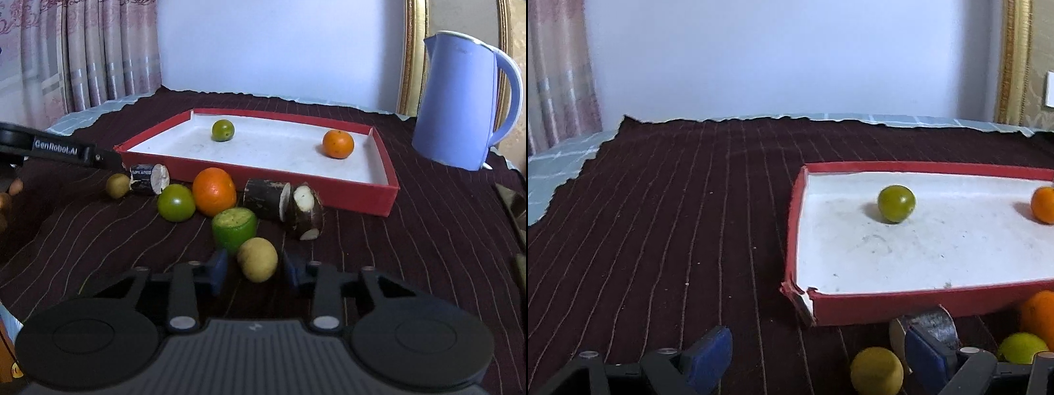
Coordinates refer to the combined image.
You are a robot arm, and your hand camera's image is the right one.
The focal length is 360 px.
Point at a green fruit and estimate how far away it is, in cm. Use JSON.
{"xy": [896, 204], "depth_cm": 31.1}
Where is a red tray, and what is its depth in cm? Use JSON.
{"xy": [966, 305], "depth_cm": 21.1}
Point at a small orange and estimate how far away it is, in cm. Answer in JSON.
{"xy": [1048, 205], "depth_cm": 30.7}
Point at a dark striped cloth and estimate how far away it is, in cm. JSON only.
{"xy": [655, 239], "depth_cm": 30.6}
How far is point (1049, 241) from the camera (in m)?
0.30
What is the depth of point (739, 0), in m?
0.78
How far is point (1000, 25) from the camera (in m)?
0.66
